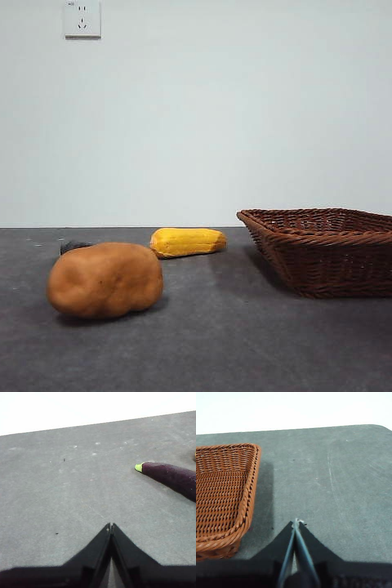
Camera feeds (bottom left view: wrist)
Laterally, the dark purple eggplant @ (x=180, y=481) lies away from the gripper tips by 11.5 cm to the right.
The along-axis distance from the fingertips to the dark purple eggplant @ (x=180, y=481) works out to 18.2 cm.
